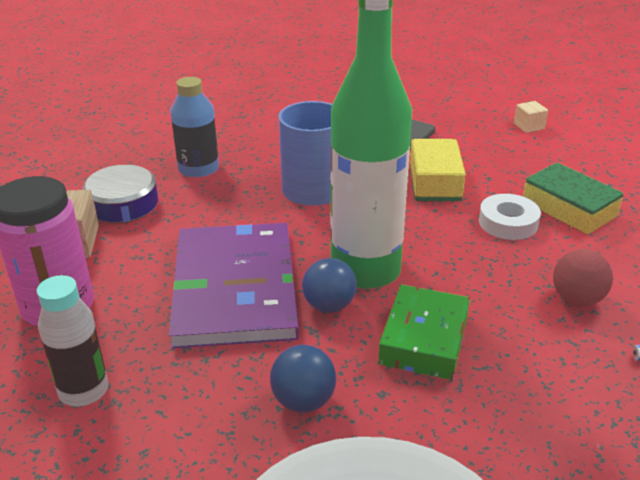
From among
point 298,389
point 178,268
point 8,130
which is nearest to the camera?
point 298,389

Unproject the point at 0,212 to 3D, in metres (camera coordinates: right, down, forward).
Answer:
(-0.281, -0.024, 0.669)

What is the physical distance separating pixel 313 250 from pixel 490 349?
0.231 m

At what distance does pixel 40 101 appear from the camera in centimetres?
116.2

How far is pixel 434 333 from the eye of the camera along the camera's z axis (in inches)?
27.34

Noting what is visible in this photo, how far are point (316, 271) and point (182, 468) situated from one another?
224 millimetres

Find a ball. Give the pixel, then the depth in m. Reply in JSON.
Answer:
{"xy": [303, 378], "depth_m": 0.619}

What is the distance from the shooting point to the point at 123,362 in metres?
0.704

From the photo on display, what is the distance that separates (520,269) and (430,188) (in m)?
0.159

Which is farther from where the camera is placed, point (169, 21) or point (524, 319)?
point (169, 21)

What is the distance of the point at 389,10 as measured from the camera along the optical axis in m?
0.651

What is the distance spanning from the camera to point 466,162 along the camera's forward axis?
1003 mm

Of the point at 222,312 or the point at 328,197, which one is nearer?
the point at 222,312

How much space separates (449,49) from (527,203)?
0.525 m

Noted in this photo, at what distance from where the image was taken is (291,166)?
2.948 feet

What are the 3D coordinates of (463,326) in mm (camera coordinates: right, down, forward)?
(132, 80, 703)

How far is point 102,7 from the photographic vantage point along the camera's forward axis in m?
1.515

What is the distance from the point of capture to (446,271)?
813mm
